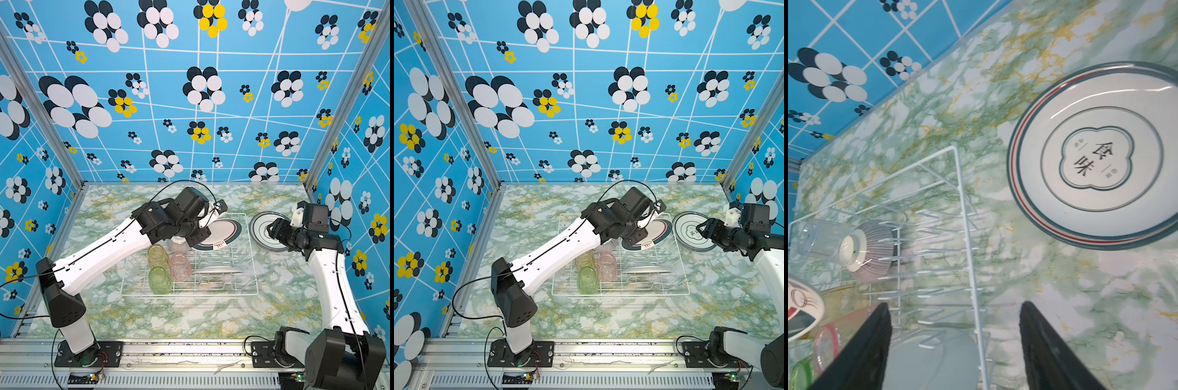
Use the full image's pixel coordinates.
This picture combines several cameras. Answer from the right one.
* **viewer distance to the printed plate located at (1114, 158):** 9.5 in
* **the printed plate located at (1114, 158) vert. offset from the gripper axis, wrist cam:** up: 0.3 in
